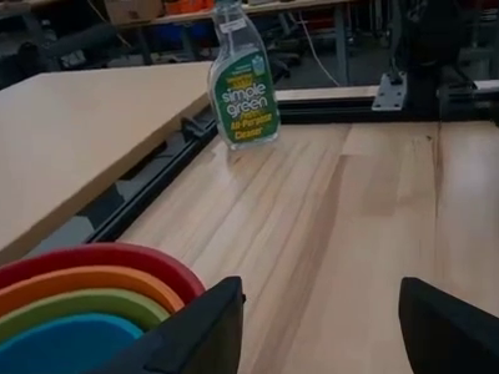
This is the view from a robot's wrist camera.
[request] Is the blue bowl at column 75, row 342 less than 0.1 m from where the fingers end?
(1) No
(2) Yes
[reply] 1
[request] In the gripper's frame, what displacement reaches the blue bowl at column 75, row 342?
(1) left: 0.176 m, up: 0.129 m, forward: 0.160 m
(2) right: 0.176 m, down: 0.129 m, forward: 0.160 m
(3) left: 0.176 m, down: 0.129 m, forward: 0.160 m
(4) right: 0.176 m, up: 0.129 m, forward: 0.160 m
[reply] 3
